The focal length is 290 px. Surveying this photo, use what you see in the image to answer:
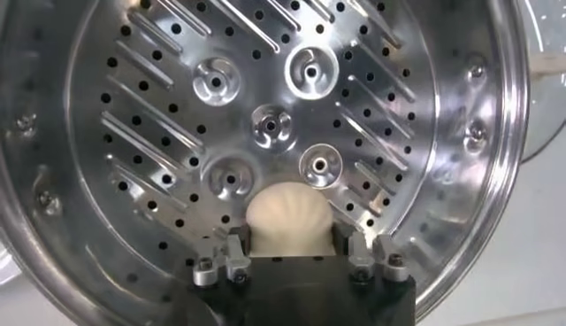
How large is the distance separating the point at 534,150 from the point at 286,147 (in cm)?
42.6

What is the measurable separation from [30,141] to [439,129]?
290 mm

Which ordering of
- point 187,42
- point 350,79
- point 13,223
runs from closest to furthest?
point 13,223 < point 187,42 < point 350,79

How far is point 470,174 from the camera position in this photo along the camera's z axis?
21.2 cm

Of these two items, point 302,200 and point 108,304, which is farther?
point 302,200

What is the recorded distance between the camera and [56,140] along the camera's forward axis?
0.188m

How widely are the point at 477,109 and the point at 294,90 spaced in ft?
0.439

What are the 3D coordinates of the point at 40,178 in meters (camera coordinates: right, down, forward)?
(-0.143, 0.007, 0.169)

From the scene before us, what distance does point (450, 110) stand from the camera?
23.7 cm

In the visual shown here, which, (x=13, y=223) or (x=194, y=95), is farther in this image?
(x=194, y=95)

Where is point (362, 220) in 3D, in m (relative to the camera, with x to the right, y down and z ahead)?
(0.065, 0.046, 0.251)

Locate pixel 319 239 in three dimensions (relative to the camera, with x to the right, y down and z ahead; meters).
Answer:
(0.026, 0.056, 0.225)

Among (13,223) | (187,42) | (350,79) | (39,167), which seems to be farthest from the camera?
(350,79)

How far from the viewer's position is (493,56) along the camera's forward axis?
186 mm

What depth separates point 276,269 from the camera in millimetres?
157

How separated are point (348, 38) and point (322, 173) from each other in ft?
0.352

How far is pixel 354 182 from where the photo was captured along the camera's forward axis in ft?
0.806

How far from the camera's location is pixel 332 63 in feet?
0.749

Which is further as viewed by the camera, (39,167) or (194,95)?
(194,95)

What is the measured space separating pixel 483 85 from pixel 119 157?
10.31 inches

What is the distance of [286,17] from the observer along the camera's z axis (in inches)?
8.54

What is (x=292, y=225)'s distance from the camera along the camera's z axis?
22.3cm
